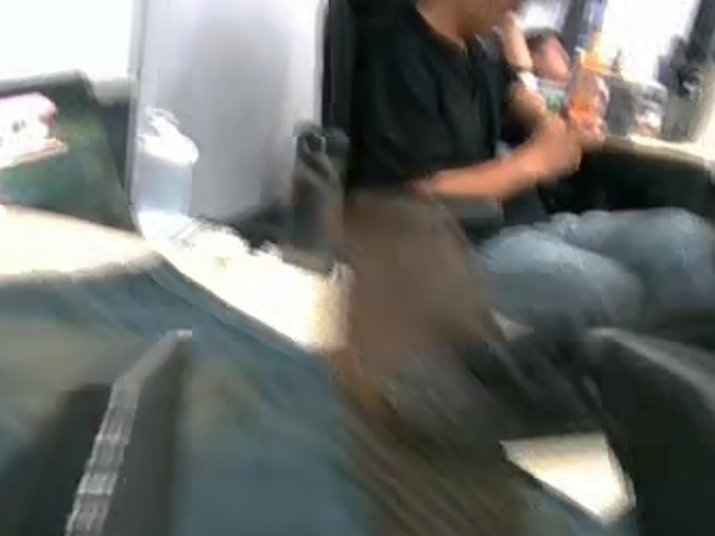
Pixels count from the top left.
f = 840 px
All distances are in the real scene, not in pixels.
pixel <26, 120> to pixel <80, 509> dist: 95.8 cm.
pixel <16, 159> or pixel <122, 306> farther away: Pixel <16, 159>.
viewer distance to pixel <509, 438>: 13.0 cm.
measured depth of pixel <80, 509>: 6.6 cm.
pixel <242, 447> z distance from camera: 36.3 cm.
